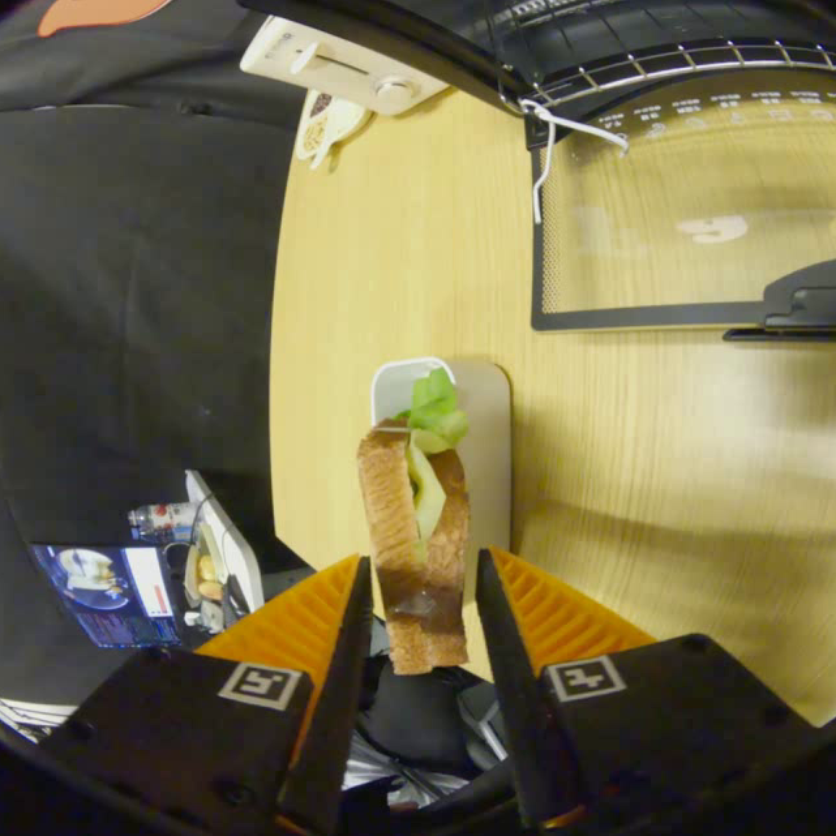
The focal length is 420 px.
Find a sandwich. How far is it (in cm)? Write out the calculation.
Location: (407, 545)
Edges: (368, 522), (468, 521)
Span in the image = √((468 − 368)² + (522 − 521)²) = 100 px
True span ≈ 3.1 cm
Distance from the camera = focal length × true span / span in the image = 420 × 3.1 / 100 = 13.0 cm
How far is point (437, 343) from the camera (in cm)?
28.2
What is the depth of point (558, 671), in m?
0.062
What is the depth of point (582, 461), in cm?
19.9
